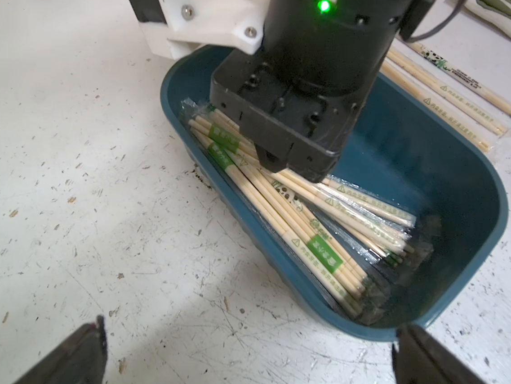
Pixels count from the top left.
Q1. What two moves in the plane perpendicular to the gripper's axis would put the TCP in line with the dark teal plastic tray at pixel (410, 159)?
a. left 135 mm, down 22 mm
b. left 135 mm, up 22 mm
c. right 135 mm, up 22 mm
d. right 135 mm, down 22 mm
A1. d.

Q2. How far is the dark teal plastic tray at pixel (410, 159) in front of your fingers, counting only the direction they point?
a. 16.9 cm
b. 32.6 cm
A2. a.

